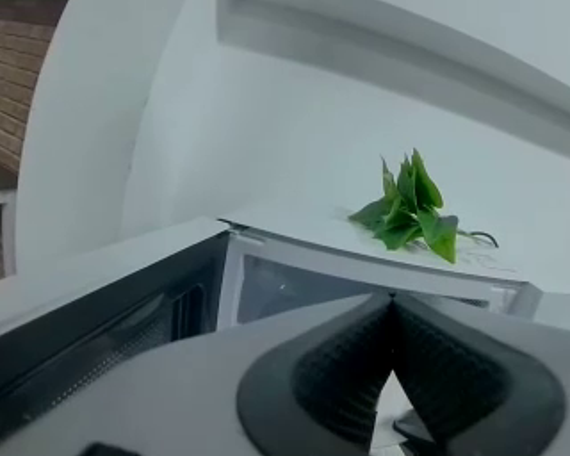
Point to the green plant, then give the depth in inches. -> (410,207), 12.0 inches
